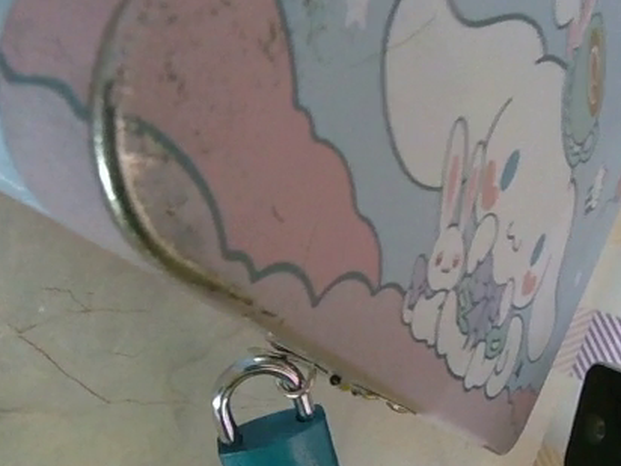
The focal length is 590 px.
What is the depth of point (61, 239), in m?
0.118
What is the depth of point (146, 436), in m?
0.154
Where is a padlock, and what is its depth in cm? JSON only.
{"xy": [279, 457], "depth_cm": 12.7}
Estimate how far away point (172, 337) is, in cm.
15.1
